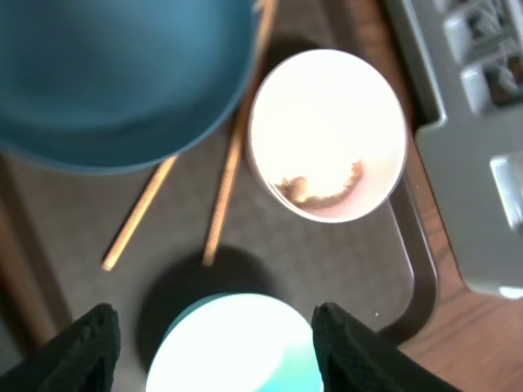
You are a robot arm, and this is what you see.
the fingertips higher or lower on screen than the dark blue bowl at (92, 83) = lower
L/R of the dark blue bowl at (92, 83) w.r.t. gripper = left
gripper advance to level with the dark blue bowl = 7.4 inches
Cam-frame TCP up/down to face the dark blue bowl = up
